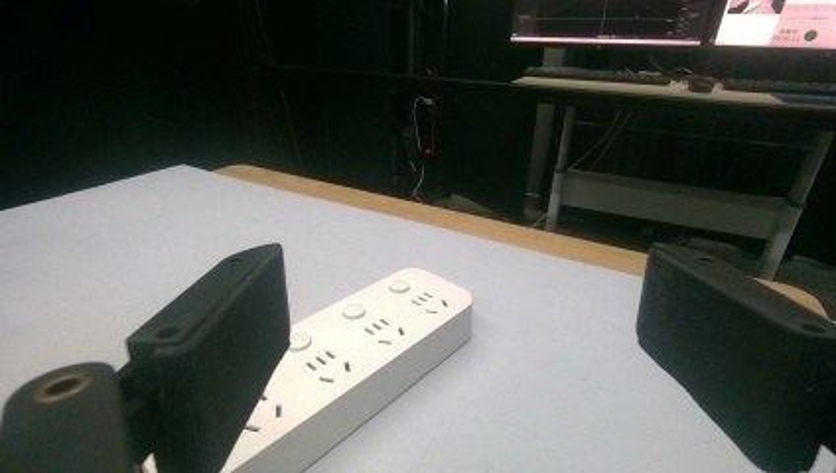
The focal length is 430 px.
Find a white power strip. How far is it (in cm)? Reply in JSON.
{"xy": [369, 343], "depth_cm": 25.5}
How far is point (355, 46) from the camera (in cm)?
159.4
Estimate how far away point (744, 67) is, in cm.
139.5
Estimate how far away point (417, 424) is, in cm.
23.9
